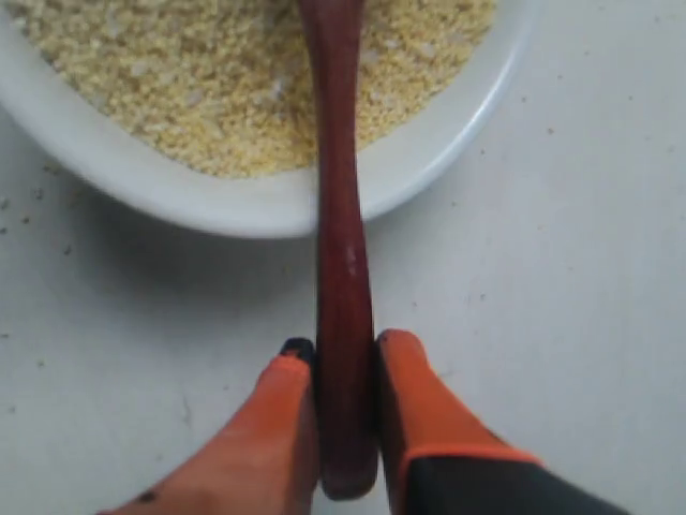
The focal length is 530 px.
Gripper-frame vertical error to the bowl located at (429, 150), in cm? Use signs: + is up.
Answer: 4.9
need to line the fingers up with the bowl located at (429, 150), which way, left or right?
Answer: right
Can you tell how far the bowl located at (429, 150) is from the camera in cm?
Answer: 12.1
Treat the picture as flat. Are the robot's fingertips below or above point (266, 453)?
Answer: Above.
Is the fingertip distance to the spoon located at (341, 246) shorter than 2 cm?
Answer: Nope.
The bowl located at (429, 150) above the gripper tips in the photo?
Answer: Yep.
